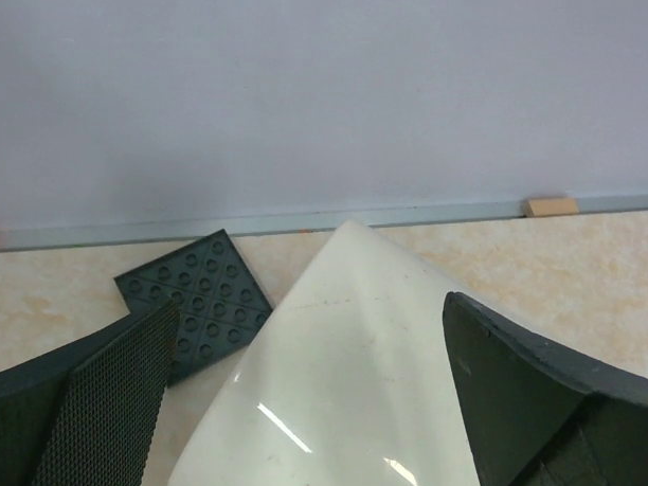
Q1. what depth is the spot at x=495, y=250 at
A1. Approximately 58.8 centimeters

Q2. How far is the spot at x=508, y=418 from me, looking through this camera?
A2. Approximately 10.1 centimeters

Q3. Tell me which of the spot at x=375, y=352 and the spot at x=288, y=195 sits nearer to the lens.
A3. The spot at x=375, y=352

Q4. Need the camera-distance difference: the spot at x=644, y=136 minus the spot at x=399, y=331.
A4. Approximately 31.0 centimeters

Q5. Is the spot at x=289, y=142 more than 70 centimeters from where the picture was taken?
A5. No

